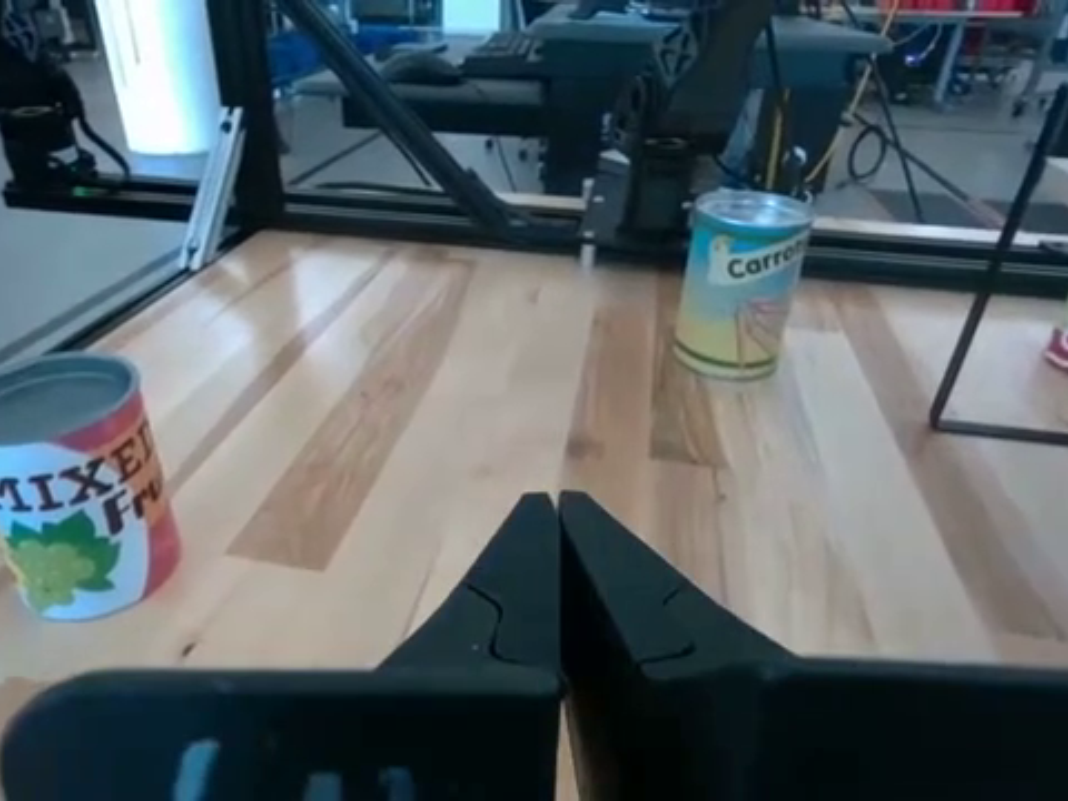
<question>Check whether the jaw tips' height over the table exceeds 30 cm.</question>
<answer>no</answer>
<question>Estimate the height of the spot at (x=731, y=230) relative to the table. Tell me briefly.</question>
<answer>Its height is 9.3 cm.</answer>
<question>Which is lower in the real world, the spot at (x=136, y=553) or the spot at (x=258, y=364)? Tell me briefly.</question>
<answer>It's the spot at (x=258, y=364).</answer>
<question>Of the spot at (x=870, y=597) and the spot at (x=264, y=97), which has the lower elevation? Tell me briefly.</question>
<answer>It's the spot at (x=870, y=597).</answer>
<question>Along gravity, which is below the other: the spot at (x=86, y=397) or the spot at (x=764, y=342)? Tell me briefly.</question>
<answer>It's the spot at (x=764, y=342).</answer>
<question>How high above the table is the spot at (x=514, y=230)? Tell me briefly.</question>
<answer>Its height is 1.6 cm.</answer>
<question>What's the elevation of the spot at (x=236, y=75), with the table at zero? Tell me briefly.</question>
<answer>It's 13.5 cm up.</answer>
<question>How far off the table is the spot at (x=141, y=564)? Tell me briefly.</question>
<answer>Its height is 1.8 cm.</answer>
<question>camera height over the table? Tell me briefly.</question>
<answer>The camera is at 22.2 cm.</answer>
